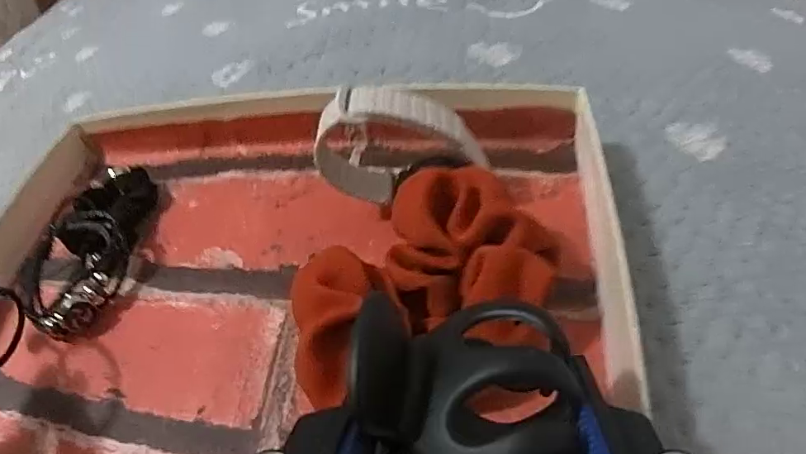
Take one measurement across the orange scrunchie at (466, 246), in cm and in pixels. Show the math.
Physical span ≈ 8.3 cm
Opposite edges: (298, 326), (527, 215)
Span in pixels = sqrt((527 - 298)^2 + (326 - 215)^2) = 254 px
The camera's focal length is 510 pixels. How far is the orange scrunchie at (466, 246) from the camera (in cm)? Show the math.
Distance = focal length * physical span / span in pixels = 510 * 8.3 / 254 = 16.7 cm
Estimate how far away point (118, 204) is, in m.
0.219
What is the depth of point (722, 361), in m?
0.175
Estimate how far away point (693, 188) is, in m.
0.242
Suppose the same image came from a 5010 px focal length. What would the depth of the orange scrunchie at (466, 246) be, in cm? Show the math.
Distance = focal length * physical span / span in pixels = 5010 * 8.3 / 254 = 163.7 cm
